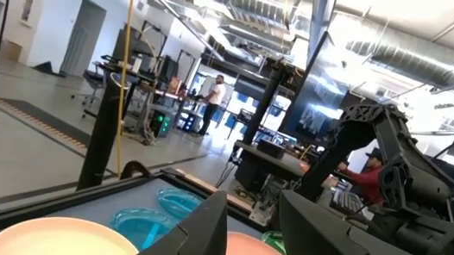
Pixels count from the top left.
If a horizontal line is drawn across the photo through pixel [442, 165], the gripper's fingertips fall below it.
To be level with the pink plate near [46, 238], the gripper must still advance 9.2 inches.
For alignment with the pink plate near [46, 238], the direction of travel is left.
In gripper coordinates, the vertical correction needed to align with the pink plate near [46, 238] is 7.3 inches down.
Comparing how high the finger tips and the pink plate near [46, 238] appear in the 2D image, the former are higher.
